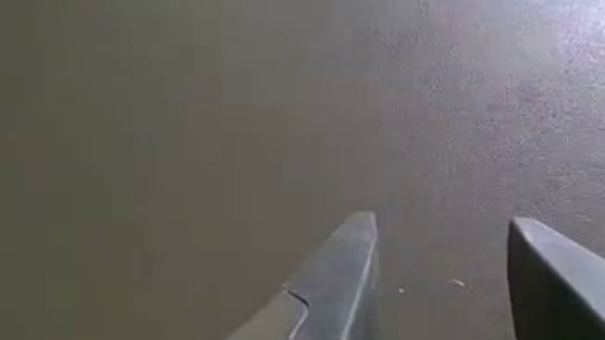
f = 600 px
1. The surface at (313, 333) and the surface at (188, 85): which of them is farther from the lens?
The surface at (188, 85)
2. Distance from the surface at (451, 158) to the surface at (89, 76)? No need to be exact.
0.12 m
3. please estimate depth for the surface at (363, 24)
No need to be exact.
0.20 m
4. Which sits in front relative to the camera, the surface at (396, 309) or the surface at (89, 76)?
The surface at (396, 309)
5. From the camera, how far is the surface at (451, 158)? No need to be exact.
0.16 m
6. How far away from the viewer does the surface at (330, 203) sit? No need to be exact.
0.16 m
